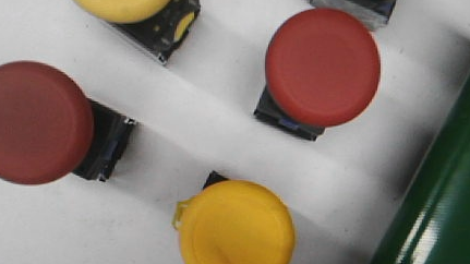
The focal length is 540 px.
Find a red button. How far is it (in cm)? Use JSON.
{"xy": [27, 115], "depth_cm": 16.7}
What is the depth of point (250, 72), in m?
0.25
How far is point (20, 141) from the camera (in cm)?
16.7
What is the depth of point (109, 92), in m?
0.24
